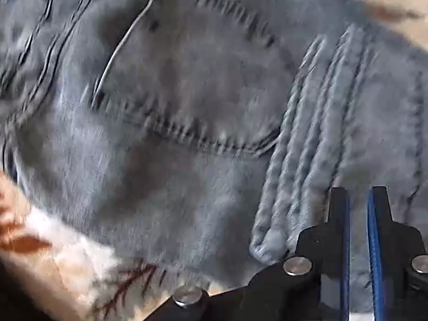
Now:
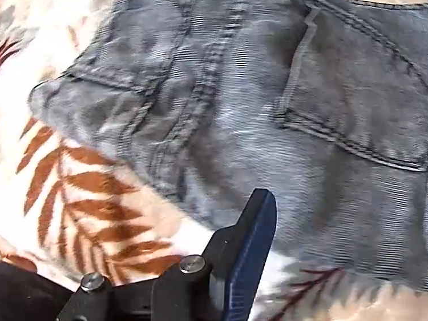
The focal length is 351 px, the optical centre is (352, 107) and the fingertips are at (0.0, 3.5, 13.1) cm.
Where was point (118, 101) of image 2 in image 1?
out of view
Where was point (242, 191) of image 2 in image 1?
[58, 174]
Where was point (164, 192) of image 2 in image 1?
[6, 174]
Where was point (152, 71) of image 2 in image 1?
[11, 59]
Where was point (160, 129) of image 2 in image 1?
[4, 115]
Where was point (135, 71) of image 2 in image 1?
out of view
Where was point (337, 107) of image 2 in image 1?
[155, 88]
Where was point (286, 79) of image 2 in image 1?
[107, 61]
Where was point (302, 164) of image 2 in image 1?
[108, 148]
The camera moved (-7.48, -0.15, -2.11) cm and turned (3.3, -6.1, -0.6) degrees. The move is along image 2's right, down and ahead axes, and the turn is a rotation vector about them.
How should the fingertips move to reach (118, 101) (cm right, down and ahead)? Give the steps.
Same point in image 1: out of view, so can't triangulate
Estimated depth ≈ 14.9 cm
Right of the camera ≈ -11.8 cm
Down from the camera ≈ -0.3 cm
Offset = (right, down, depth) - fingertips = (-11.8, -0.3, 14.9) - (0.0, 3.5, 13.1) = (-11.8, -3.8, 1.8) cm
Between the fingers? no
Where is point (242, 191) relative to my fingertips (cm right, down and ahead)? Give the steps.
Same point in image 1: (58, 174)
Lens distortion: too large to triangulate
Estimated depth ≈ 15.2 cm
Right of the camera ≈ -5.0 cm
Down from the camera ≈ 3.8 cm
Offset = (right, down, depth) - fingertips = (-5.0, 3.8, 15.2) - (0.0, 3.5, 13.1) = (-5.0, 0.3, 2.1) cm
Between the fingers? no
